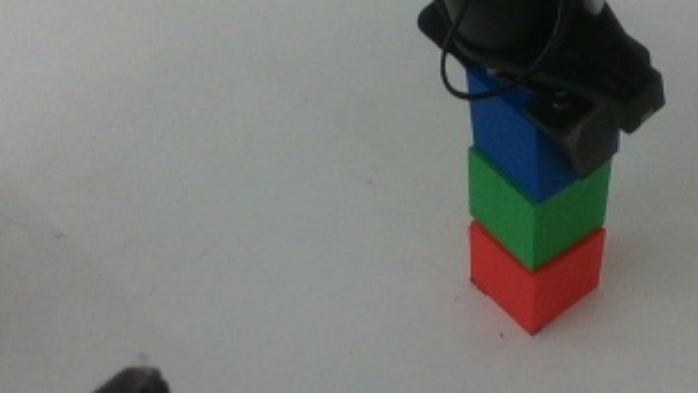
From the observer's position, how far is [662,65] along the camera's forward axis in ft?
2.172

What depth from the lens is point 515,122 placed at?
43.4 centimetres

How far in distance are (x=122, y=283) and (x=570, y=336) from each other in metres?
0.249

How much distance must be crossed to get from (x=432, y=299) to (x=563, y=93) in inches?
7.61

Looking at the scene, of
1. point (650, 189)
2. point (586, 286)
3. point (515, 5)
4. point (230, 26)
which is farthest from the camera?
point (230, 26)

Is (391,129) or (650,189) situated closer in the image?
(650,189)

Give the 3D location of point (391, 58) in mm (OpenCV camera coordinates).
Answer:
(28, -92, 688)

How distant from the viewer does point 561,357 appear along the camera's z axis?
1.754 ft

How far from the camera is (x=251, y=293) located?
581 mm

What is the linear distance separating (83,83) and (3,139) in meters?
0.062

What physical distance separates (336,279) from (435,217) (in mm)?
69

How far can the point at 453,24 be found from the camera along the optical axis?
38.2 centimetres

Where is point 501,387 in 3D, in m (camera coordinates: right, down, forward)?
(0.078, 0.097, 0.528)

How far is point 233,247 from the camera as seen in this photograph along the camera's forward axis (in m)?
0.602

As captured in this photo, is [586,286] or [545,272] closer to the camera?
[545,272]

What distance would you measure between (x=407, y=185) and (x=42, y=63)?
27.2 cm

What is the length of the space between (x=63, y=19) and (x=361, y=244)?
297mm

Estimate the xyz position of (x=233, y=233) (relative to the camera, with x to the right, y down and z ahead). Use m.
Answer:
(-0.066, 0.021, 0.608)

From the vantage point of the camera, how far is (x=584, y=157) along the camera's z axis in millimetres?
428

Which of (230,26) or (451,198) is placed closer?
(451,198)

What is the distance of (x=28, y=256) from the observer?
613mm

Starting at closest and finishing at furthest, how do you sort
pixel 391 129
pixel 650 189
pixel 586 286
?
pixel 586 286 < pixel 650 189 < pixel 391 129

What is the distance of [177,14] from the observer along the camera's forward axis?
2.417ft
